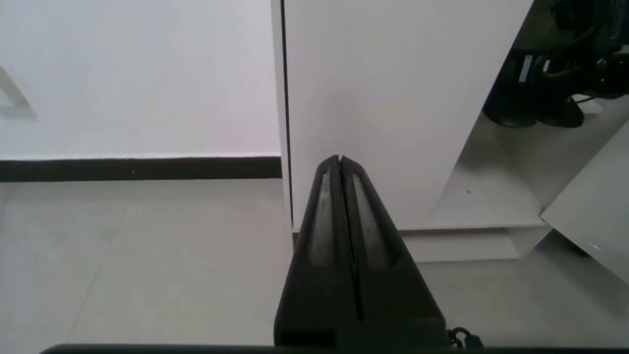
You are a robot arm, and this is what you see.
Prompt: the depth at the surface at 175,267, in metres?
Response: Approx. 0.562 metres.

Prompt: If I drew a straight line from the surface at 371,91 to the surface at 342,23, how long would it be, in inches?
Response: Approx. 2.9 inches.

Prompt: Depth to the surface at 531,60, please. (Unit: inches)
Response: Approx. 14.6 inches.

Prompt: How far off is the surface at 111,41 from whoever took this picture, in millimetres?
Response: Approx. 486 millimetres.

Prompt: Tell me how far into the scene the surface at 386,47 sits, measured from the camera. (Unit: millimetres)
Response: Approx. 279 millimetres.

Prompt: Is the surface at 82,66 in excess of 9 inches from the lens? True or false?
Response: True.

